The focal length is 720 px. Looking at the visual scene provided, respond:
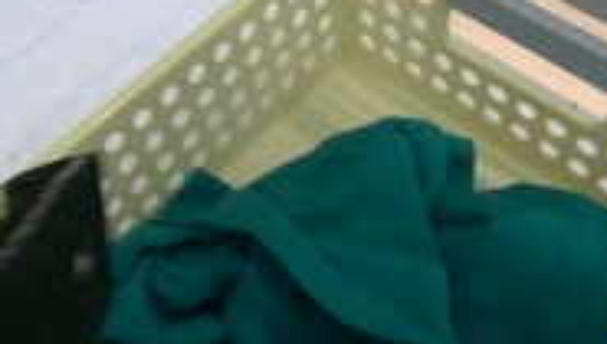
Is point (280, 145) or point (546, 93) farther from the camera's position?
point (280, 145)

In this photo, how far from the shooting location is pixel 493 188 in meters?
0.330

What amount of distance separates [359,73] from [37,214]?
1.005 feet

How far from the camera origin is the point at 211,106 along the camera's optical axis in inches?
12.49

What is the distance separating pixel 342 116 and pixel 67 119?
147 mm

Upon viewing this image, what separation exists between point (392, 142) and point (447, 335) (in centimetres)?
7.2

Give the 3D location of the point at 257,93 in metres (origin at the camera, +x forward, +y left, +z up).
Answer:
(0.336, 0.022, 0.037)

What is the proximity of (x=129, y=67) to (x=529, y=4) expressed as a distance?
219 millimetres

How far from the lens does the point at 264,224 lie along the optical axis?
227 mm

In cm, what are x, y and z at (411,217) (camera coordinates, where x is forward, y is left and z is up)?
(25.3, -3.8, -1.6)

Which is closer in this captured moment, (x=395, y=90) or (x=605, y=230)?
(x=605, y=230)

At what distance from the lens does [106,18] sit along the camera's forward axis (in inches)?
16.54

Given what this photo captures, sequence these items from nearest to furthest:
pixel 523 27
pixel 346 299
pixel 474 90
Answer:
pixel 346 299 → pixel 523 27 → pixel 474 90

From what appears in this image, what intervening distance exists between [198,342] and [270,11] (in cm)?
15.2

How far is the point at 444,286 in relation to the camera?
0.785ft

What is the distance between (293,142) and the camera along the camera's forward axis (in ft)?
1.167

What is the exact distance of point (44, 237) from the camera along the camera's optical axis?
79 millimetres

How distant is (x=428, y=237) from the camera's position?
254mm

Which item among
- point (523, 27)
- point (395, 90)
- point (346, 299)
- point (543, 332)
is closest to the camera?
point (346, 299)

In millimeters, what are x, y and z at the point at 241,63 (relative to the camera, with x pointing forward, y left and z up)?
(318, 28, 48)

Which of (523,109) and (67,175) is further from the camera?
(523,109)

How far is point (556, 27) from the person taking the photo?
0.898 feet

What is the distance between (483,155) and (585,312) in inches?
4.26
